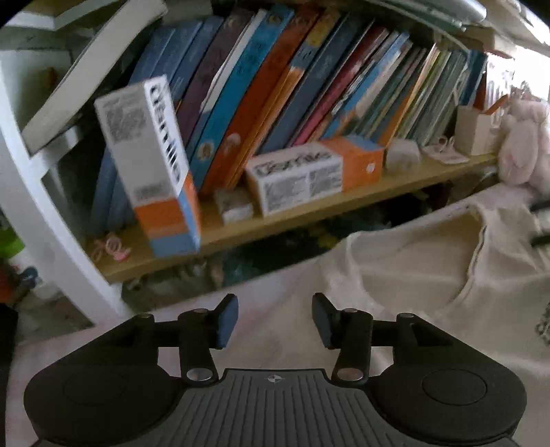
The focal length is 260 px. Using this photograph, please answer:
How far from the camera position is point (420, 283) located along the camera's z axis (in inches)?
7.80

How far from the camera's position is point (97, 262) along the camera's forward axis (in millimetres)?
210

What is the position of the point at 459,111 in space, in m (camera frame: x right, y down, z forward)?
(0.298, -0.204, 0.297)

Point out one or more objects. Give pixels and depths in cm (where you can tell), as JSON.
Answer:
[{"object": "cream-white shirt", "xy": [430, 265], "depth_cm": 21.0}, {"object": "pink plush toy", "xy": [523, 144]}, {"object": "white frame post", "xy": [52, 224]}, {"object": "wooden shelf", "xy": [309, 213], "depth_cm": 24.4}]

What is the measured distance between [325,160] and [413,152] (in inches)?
5.12

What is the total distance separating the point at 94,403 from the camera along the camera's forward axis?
0.04 m

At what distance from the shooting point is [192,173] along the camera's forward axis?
0.25 meters

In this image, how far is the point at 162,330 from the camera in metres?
0.09

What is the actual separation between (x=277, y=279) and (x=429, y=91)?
1.107 ft

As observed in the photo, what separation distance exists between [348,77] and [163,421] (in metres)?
0.30

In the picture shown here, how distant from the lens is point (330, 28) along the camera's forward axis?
198 mm

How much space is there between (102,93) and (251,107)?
0.14 metres

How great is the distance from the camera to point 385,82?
0.27 m

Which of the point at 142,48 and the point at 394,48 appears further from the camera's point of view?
the point at 394,48

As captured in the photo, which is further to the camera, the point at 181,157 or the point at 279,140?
the point at 279,140

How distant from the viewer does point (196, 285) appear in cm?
28.2

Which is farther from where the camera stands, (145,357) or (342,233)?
(342,233)

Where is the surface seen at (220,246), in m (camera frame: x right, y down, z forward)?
(-0.050, 0.008, 0.230)
